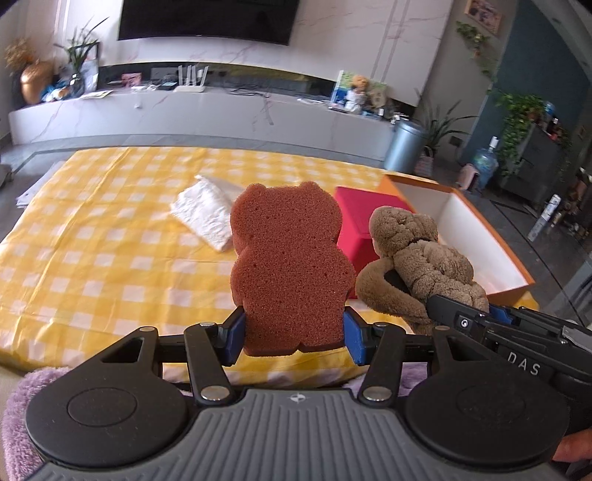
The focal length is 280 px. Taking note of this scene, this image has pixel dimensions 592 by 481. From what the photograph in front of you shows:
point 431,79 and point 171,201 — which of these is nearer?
point 171,201

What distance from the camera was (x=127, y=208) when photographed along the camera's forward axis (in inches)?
17.09

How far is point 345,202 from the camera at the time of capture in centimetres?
37.6

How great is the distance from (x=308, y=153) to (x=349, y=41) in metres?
0.943

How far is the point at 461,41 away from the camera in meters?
1.564

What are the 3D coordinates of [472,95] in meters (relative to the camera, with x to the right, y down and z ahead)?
(1.659, -1.441, 1.935)

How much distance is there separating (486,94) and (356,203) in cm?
272.6

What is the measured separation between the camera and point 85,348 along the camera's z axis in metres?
0.241

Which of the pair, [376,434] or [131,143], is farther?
[131,143]

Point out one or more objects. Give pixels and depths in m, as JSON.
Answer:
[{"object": "bear-shaped sponge", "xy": [289, 266], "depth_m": 0.147}, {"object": "yellow checked cloth", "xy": [93, 252], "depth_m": 0.344}]

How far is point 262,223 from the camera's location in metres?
0.153

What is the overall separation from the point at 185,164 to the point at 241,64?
151.2cm

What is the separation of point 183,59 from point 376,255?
1.974m

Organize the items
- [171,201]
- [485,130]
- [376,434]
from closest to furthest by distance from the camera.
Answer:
[376,434] → [171,201] → [485,130]

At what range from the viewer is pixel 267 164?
2.155 feet

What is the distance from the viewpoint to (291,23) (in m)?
1.376

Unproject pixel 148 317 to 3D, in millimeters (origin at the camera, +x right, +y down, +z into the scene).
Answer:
(-186, 88, 301)

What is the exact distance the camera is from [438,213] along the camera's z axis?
59.7cm
